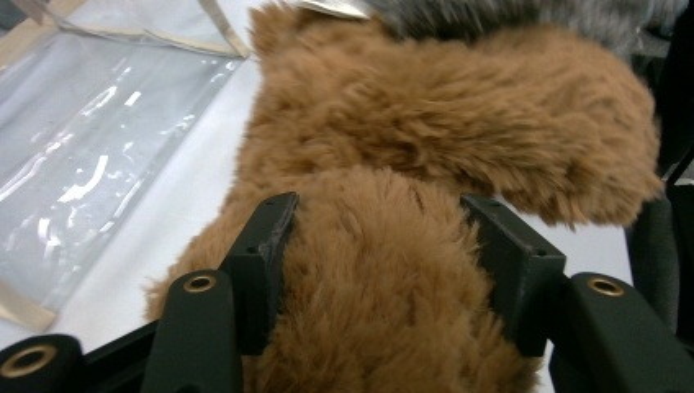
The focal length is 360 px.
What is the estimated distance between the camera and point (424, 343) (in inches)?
2.99

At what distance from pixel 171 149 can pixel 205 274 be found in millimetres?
222

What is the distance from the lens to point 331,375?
7.4 cm

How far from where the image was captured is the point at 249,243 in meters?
0.077

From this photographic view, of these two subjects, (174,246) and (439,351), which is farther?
(174,246)

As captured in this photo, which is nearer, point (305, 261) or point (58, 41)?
point (305, 261)

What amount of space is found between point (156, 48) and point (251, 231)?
1.049ft

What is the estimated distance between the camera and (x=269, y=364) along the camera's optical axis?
75 mm

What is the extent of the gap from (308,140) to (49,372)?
4.19 inches

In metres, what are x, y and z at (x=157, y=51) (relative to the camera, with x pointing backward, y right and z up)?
(-0.321, -0.171, 0.132)

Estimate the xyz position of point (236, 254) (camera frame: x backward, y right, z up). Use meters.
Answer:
(-0.073, -0.022, -0.012)

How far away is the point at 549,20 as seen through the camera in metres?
0.147

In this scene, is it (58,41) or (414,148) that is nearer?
(414,148)

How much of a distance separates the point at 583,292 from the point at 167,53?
1.176 ft

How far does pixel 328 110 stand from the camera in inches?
5.51

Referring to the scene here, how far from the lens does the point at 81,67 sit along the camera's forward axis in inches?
12.37

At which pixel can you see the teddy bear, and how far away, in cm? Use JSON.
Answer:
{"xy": [442, 140], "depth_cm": 11.9}

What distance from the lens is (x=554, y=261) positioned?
71mm
